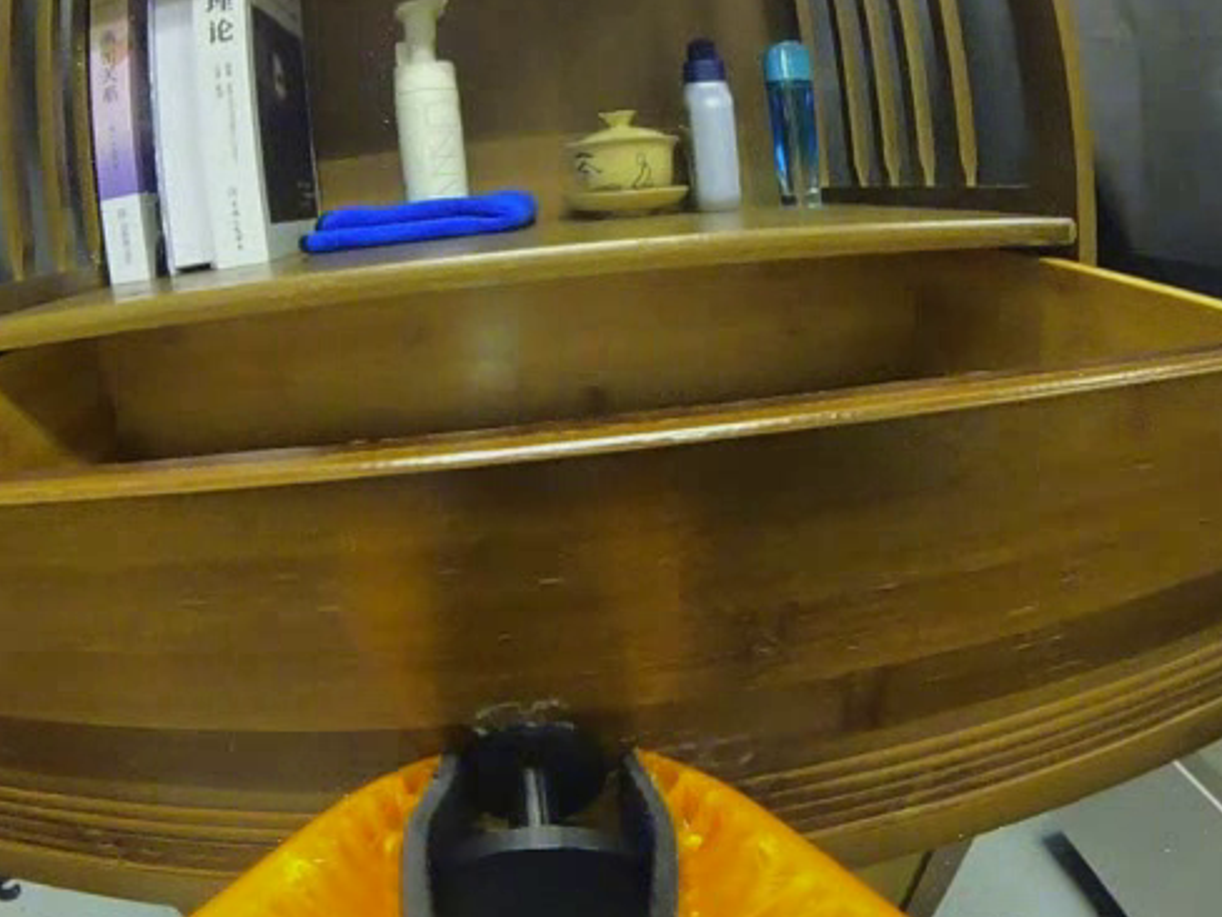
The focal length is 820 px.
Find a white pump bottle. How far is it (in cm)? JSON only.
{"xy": [426, 103], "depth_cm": 51.1}
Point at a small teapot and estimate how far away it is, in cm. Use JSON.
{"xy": [624, 161], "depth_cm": 51.8}
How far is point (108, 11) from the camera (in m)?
0.422
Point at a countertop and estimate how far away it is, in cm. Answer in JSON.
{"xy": [870, 229], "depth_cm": 31.1}
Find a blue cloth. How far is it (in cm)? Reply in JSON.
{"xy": [419, 221], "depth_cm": 49.3}
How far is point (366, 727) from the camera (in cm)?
14.9
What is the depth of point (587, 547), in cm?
13.8
